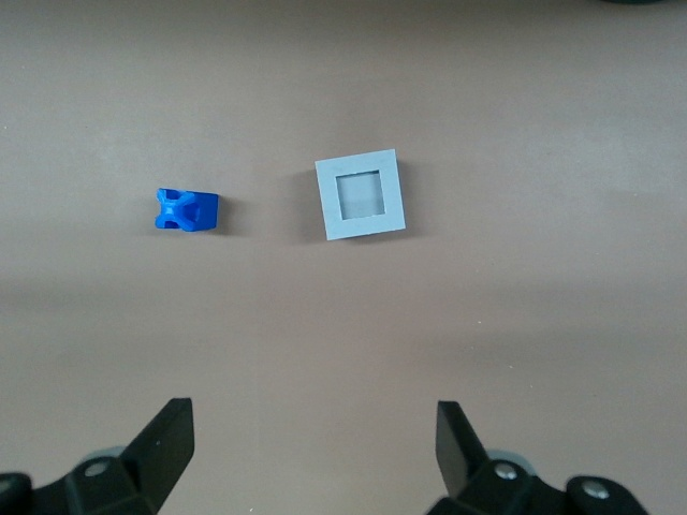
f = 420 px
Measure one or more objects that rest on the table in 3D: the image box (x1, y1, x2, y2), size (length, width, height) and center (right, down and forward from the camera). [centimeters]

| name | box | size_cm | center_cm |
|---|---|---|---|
| blue plastic block | [156, 189, 219, 232] | [4.9, 4.4, 9.4] | [-18.5, -5.8, 50.4] |

